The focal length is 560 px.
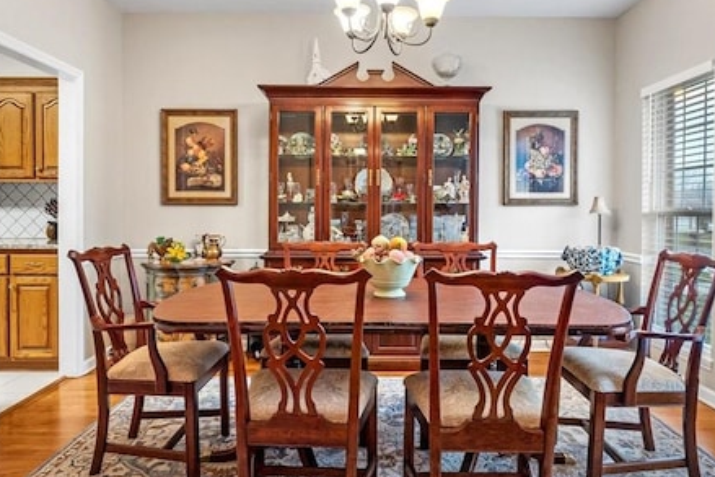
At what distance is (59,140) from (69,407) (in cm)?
176

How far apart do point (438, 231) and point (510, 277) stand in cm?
262

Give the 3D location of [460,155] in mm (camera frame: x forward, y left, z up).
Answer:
(4239, -781, 633)

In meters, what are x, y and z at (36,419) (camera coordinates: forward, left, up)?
(3.17, 1.76, -0.99)

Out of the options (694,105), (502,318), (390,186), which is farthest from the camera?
(390,186)

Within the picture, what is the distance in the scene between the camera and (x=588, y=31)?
450cm

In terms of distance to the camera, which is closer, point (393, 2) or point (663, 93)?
point (393, 2)

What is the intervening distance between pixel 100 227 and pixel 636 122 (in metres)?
4.09

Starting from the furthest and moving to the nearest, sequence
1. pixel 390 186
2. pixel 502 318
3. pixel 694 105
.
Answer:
pixel 390 186, pixel 694 105, pixel 502 318

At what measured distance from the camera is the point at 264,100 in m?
4.51

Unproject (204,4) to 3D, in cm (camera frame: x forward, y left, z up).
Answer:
(428, 117, 180)

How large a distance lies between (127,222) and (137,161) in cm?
49

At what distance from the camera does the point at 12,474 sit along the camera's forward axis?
8.29 ft

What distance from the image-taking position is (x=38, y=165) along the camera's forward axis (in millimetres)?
4178

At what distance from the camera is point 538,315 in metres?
2.08

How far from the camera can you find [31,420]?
124 inches

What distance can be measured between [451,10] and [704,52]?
5.94ft

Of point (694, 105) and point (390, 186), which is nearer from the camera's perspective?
point (694, 105)

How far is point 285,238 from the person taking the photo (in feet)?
14.1

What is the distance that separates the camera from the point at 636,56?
4202 mm

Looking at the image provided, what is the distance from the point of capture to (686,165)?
369 cm

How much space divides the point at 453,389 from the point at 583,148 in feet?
10.6
